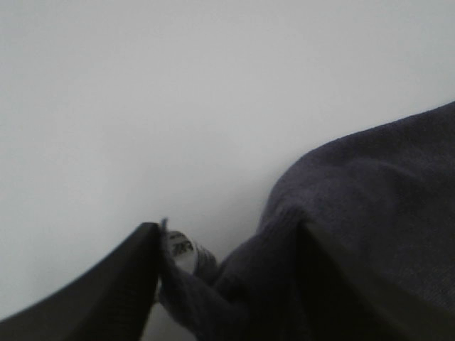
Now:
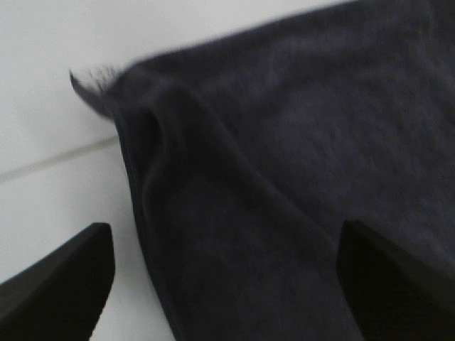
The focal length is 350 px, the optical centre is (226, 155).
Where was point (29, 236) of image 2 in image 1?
out of view
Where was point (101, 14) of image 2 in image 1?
[132, 154]
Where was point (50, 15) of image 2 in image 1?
[77, 157]
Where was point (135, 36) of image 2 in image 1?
[168, 174]
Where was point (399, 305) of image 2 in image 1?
on the gripper
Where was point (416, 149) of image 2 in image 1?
out of view
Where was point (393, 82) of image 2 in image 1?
out of view
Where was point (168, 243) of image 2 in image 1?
out of view
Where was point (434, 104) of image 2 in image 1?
out of view
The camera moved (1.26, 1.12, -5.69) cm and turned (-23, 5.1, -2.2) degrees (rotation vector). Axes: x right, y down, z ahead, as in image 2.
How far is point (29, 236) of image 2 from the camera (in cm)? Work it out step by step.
Match in image 1: out of view, so can't triangulate
Estimated depth ≈ 22.6 cm
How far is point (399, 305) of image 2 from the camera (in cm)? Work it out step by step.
Match in image 1: it moves with the camera, so can't triangulate
Estimated depth ≈ 8.5 cm
